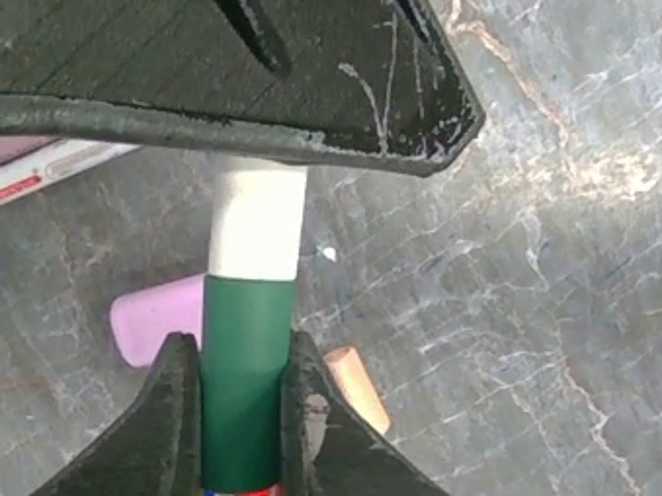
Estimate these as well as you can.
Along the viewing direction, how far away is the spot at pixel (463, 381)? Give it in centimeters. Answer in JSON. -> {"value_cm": 28.6}
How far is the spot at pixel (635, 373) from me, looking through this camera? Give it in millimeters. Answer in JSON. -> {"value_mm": 288}
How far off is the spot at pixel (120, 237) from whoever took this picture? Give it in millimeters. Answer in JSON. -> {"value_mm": 271}
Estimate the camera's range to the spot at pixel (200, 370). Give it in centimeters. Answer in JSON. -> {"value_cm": 12.0}
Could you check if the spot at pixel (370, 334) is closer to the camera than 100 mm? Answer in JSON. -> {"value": false}
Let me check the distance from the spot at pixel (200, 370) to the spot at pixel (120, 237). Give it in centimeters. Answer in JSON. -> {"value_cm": 16.0}
